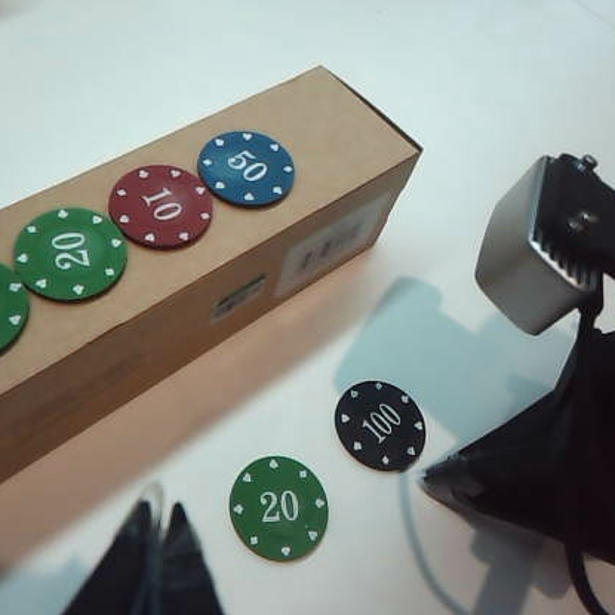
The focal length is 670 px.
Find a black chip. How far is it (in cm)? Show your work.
Pixel: (380, 423)
Edge pixels: (335, 426), (424, 426)
Apparent size = 424 - 335 = 89 px
Actual size ~ 3.9 cm
Depth = focal length * actual size / apparent size = 670 * 3.9 / 89 = 29.4 cm
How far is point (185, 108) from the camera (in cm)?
37.7
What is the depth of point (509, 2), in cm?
47.3
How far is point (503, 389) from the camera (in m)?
0.305
